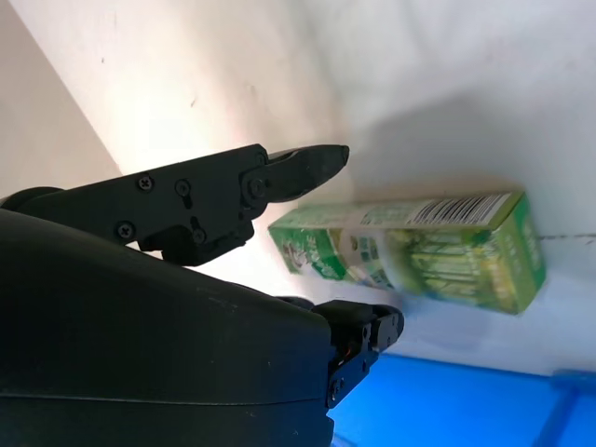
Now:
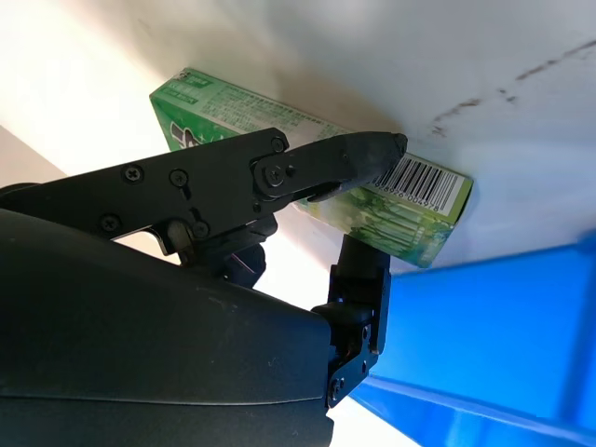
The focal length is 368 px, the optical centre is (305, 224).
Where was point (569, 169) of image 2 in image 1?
[556, 316]
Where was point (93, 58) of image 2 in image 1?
[191, 87]
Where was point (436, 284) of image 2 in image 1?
[418, 372]
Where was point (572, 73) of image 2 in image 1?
[573, 246]
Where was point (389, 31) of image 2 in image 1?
[444, 165]
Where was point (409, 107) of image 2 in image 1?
hidden
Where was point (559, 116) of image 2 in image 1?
[557, 273]
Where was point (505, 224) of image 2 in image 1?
[493, 341]
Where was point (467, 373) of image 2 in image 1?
out of view
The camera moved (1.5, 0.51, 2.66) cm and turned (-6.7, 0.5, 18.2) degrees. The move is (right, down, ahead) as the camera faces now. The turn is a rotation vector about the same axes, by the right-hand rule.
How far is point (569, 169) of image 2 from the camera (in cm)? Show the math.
Match in image 1: (556, 316)
Lens distortion: small
Corrected for the turn = (556, 316) rotated by (6.7, -0.5, -18.2) degrees = (558, 191)
Parallax in y = 191 − 169 = 22 px
Pixels from centre = 191 − 224 = -33 px
Depth = (focal length × move down − pixels from centre × move ahead) ÷ parallax = (368 × 0.51 − (-33) × 2.66) ÷ 22 = (187.68 − (-87.78)) ÷ 22 = 275.46 ÷ 22 = 12.5 cm
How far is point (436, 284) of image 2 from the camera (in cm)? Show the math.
Match in image 1: (418, 372)
Lens distortion: small
Corrected for the turn = (418, 372) rotated by (6.7, -0.5, -18.2) degrees = (443, 284)
Parallax in x = 443 − 436 = 7 px, too small to triangulate
Depth by eye ≈ 20.6 cm
